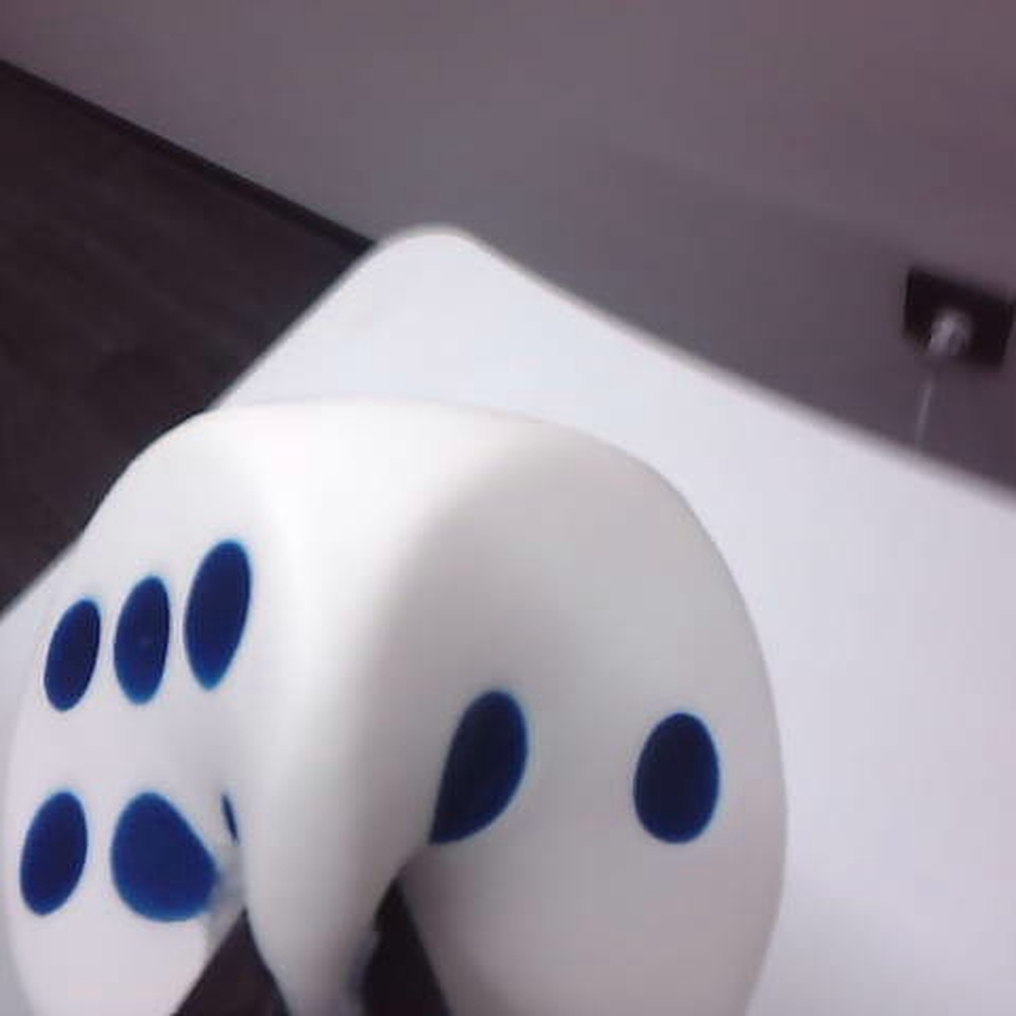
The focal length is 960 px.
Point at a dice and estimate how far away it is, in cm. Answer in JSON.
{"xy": [371, 644], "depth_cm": 9.5}
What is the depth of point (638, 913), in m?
0.12
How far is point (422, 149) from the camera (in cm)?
126.4
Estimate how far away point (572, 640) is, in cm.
11.7
